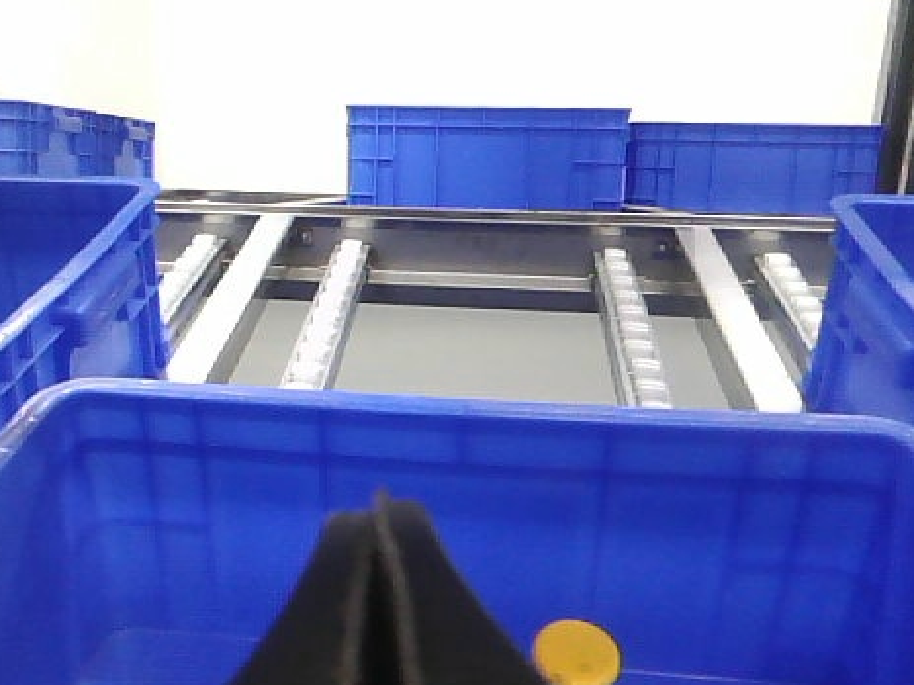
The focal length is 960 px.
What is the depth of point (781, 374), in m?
0.789
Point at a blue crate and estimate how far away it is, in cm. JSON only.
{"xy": [415, 157], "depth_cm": 147.9}
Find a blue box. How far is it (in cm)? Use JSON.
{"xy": [695, 167], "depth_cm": 176.2}
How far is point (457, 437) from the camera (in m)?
0.472
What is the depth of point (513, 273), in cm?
114.2
